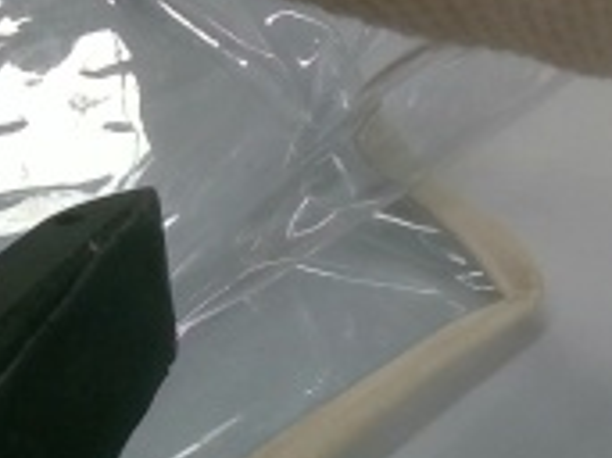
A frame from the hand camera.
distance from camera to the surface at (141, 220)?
roughly 8.6 centimetres
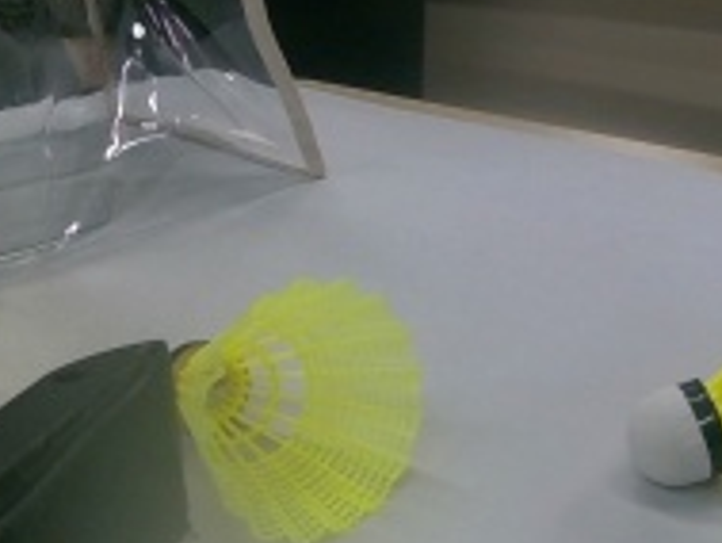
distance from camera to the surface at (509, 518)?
roughly 21.0 centimetres
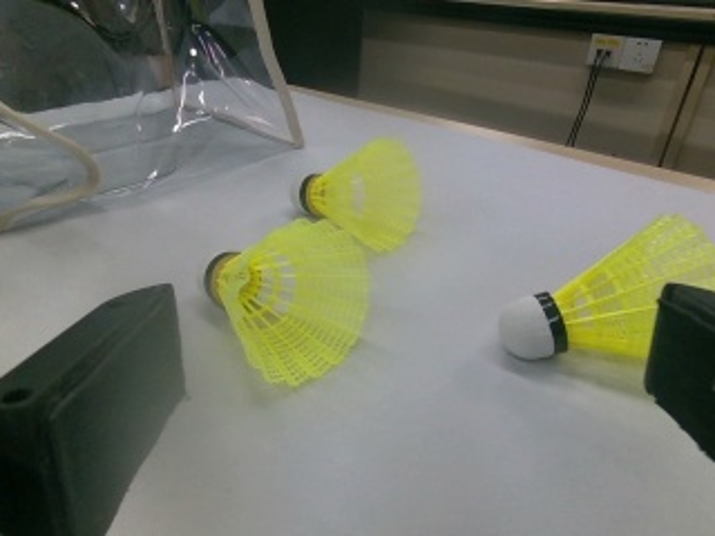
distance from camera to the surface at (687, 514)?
roughly 14.8 centimetres
